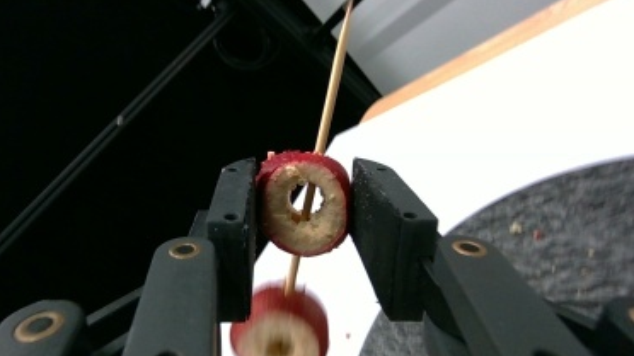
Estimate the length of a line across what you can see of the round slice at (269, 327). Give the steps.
True size ≈ 2.8 cm
Endpoints: (232, 327), (326, 327)
Apparent size = 326 − 232 = 94 px
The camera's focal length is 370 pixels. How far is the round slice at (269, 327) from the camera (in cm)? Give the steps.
Depth = focal length × true size ÷ apparent size = 370 × 2.8 ÷ 94 = 11.0 cm
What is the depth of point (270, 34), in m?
1.533
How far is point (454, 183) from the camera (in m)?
0.282
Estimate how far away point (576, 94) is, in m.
0.241
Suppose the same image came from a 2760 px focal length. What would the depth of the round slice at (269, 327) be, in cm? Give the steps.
Depth = focal length × true size ÷ apparent size = 2760 × 2.8 ÷ 94 = 82.2 cm
